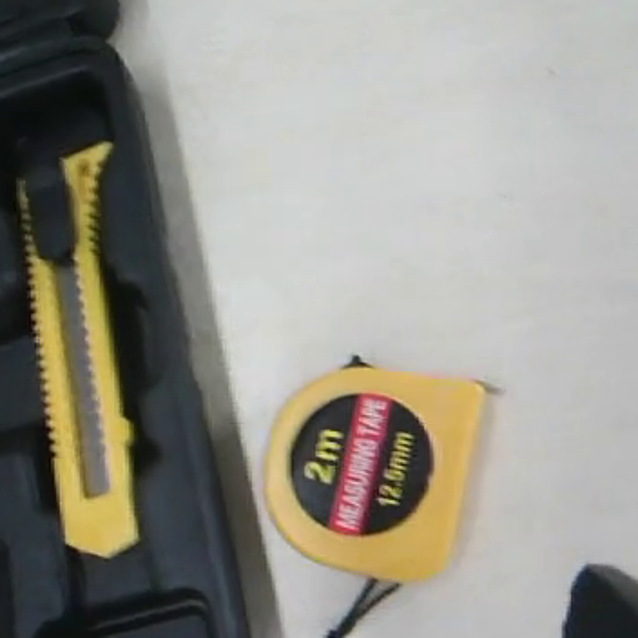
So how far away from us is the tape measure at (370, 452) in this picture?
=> ~25.5cm
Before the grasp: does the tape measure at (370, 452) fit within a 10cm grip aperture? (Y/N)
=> Y
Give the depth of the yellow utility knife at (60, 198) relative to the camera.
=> ~28.6cm
